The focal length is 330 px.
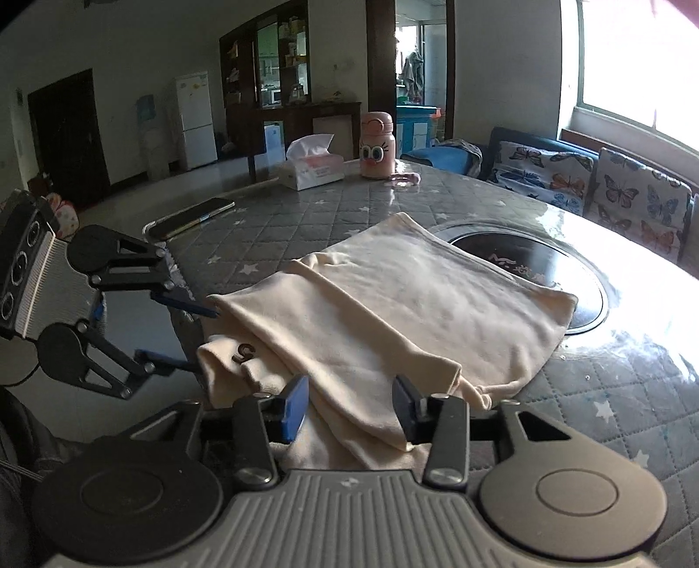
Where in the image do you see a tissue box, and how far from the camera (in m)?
(313, 168), 0.634 m

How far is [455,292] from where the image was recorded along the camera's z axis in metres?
0.34

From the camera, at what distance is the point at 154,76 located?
3.32 m

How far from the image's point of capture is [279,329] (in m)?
0.27

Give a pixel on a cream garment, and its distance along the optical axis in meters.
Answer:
(392, 302), 0.330 meters

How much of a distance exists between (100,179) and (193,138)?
5.271ft

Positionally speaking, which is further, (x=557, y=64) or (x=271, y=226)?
(x=557, y=64)

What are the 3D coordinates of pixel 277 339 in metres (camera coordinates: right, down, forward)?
(-0.056, 0.029, 0.254)

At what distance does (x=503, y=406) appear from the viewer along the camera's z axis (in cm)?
8.4

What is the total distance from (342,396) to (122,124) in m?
5.34

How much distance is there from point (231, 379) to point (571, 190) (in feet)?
6.27

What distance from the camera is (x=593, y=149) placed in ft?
5.06

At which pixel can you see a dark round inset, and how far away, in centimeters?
(524, 258), 41.5 centimeters

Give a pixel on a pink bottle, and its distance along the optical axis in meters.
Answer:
(376,147), 0.649 meters

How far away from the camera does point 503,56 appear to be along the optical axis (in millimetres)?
1504

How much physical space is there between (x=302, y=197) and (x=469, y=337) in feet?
1.47

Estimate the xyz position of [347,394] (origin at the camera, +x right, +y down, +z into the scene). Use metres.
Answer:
(0.000, 0.064, 0.224)

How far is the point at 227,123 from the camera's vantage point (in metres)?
4.52

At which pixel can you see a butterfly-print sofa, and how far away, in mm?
(611,192), 1258 mm

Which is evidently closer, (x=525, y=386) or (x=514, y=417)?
(x=514, y=417)

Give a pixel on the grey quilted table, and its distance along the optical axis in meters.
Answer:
(271,245), 0.445 meters

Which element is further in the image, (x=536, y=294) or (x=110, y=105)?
(x=110, y=105)

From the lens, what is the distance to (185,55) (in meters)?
3.42
